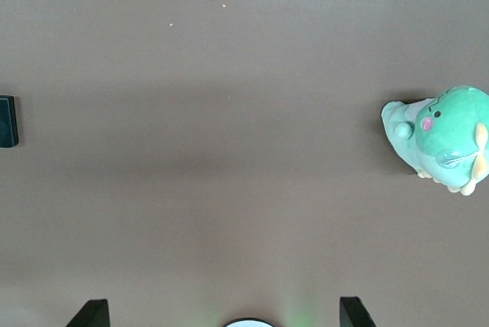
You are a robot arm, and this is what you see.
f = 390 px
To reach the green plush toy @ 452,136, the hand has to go right.
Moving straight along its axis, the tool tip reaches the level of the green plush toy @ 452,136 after 294 millimeters.
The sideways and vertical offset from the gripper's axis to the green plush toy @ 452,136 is 247 millimeters right and 56 millimeters up.
